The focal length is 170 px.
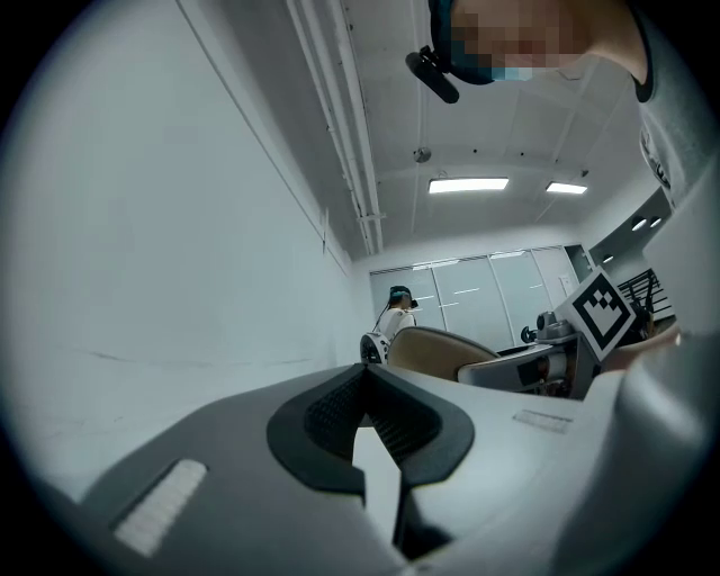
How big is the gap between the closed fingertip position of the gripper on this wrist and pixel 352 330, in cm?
217.8

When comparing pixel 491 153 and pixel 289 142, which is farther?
pixel 491 153

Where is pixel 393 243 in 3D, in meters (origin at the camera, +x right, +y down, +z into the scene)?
(0.565, -0.736, 2.883)

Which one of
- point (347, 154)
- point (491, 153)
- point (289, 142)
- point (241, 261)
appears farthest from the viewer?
point (491, 153)

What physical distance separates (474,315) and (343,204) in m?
2.684

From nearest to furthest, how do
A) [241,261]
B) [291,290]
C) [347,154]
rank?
1. [241,261]
2. [291,290]
3. [347,154]

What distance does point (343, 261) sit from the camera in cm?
228.8

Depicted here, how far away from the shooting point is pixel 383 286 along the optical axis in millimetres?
2684

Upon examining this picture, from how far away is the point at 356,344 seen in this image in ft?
7.526

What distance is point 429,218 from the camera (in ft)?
9.569

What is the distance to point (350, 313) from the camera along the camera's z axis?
2.236 meters

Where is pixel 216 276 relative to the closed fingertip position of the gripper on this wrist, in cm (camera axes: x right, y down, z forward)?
(-49.4, -8.6, 36.4)

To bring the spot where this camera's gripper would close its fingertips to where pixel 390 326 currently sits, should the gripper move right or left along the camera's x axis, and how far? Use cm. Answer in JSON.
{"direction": "right", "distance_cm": 21.0}

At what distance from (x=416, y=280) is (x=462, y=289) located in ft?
2.497

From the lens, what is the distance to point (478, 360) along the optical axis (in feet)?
0.524

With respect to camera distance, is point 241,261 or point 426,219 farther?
point 426,219

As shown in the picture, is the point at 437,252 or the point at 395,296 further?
the point at 437,252

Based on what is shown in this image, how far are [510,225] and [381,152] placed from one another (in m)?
2.830

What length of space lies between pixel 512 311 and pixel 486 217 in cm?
183.1

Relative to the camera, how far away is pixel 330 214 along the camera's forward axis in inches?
77.48

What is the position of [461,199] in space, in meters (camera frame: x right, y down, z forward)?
(1.963, -1.676, 2.819)

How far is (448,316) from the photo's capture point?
237.8 cm

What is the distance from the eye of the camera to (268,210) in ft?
2.581

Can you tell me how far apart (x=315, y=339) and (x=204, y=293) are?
32.74 inches

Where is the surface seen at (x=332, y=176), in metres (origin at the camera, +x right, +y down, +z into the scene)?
(-0.387, -1.508, 2.085)

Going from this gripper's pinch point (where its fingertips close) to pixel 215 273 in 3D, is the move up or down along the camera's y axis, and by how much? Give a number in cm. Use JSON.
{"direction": "up", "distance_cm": 9.3}

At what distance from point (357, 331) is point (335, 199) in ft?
6.436
